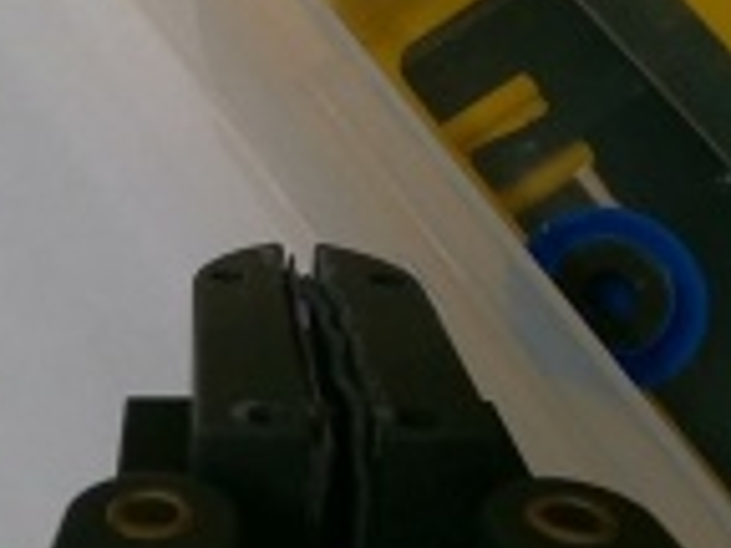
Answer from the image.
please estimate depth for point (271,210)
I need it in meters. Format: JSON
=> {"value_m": 0.212}
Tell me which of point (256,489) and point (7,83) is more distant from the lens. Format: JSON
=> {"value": "point (7,83)"}
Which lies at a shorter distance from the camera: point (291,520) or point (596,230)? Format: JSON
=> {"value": "point (291,520)"}
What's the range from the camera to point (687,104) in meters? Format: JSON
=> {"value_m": 0.203}
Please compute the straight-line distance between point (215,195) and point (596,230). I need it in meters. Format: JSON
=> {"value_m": 0.071}
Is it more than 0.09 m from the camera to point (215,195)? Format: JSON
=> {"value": true}
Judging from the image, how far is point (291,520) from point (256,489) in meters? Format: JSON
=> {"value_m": 0.003}
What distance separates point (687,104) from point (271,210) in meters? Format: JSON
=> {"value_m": 0.076}
